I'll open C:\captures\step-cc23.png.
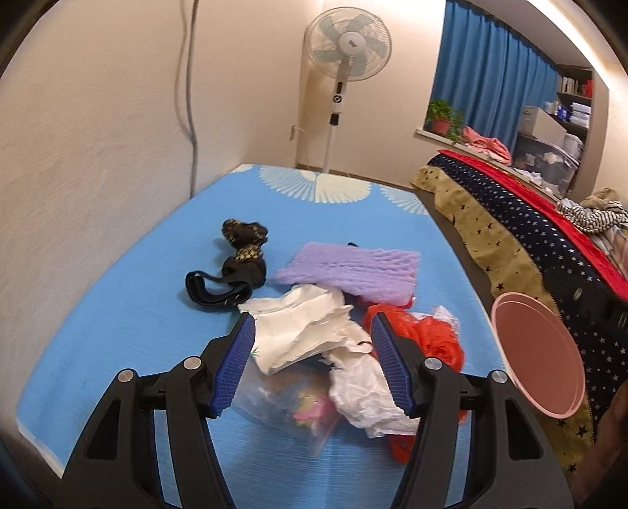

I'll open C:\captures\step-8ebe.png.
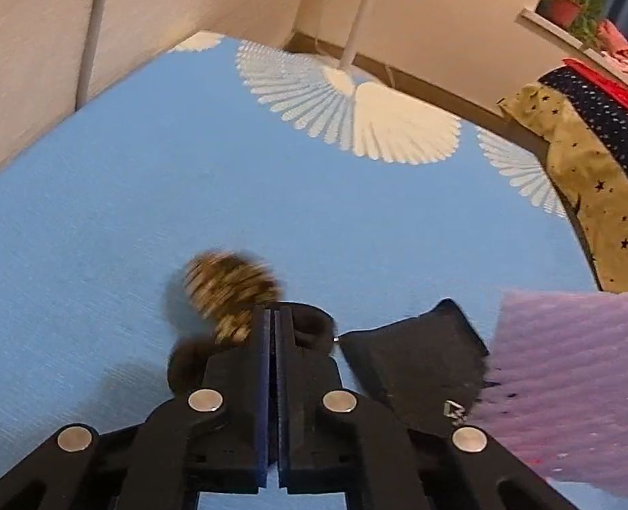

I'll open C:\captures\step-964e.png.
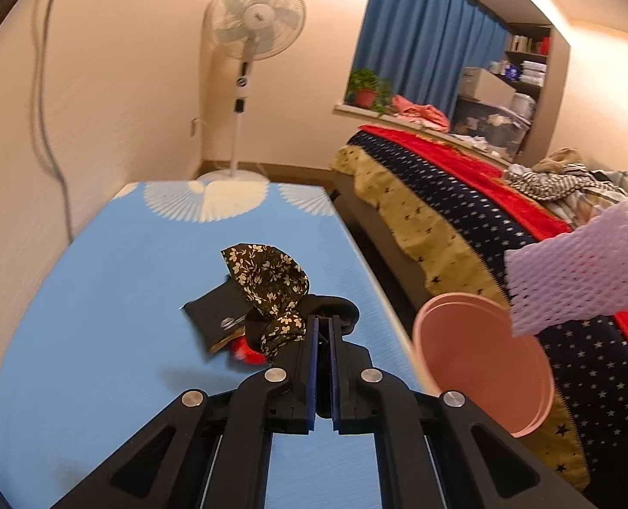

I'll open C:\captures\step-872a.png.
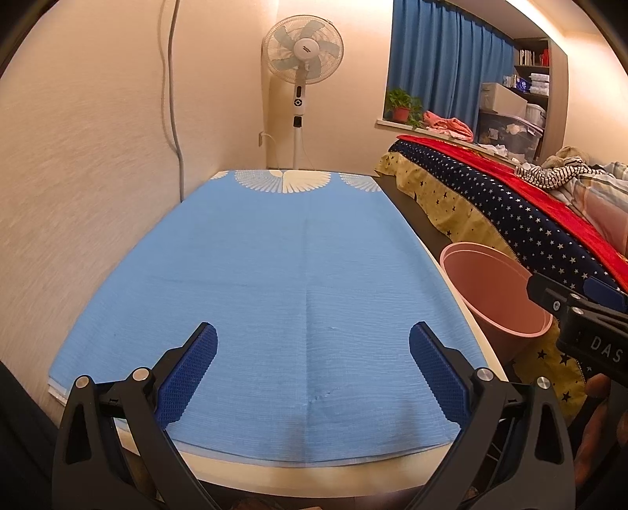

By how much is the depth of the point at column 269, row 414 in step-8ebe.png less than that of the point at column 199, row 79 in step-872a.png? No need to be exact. 12 inches
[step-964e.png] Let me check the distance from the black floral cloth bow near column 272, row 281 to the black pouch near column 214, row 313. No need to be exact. 6 inches
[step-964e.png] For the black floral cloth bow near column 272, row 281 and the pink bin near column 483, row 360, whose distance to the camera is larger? The pink bin
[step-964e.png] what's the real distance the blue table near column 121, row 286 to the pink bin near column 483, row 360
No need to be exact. 22 inches
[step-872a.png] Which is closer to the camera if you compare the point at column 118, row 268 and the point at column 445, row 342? The point at column 445, row 342
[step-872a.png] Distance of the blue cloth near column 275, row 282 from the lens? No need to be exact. 11 inches
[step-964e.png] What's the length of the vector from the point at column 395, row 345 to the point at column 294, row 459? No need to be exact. 6 inches
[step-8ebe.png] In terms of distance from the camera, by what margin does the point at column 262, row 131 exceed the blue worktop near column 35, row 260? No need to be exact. 6 inches
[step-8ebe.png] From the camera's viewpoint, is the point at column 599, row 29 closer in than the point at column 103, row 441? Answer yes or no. No
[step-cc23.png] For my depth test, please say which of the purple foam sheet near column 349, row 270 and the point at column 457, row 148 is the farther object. The point at column 457, row 148
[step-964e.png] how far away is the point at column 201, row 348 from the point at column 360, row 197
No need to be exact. 33 inches
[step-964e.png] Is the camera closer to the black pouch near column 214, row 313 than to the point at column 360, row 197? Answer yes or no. Yes
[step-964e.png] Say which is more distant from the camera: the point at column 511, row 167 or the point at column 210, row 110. The point at column 210, row 110
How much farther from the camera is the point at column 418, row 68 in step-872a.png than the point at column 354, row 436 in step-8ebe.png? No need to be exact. 61 inches
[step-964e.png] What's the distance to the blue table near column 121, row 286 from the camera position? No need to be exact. 10 inches
